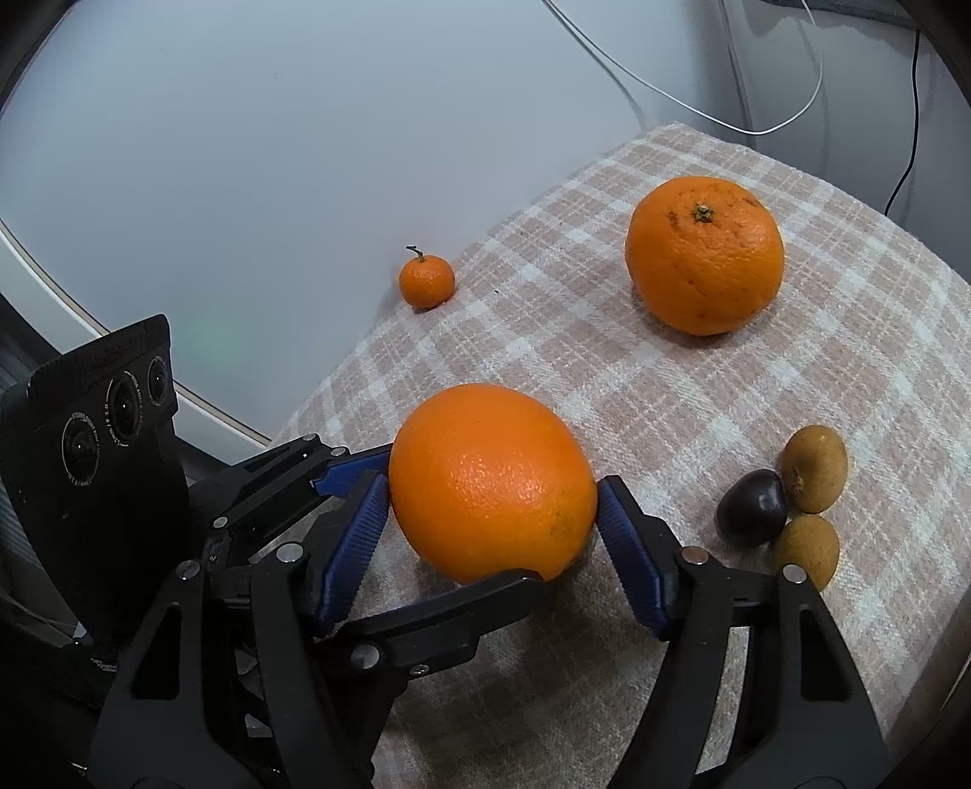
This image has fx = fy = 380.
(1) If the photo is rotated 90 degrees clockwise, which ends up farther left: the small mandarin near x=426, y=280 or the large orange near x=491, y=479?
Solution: The large orange.
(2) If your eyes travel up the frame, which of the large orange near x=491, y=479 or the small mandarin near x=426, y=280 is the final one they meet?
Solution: The small mandarin.
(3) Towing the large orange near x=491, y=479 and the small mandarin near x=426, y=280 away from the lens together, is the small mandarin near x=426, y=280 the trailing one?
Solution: No.
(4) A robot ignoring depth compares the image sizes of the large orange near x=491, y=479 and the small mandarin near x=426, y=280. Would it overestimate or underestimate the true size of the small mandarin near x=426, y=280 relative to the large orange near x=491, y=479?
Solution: Underestimate.
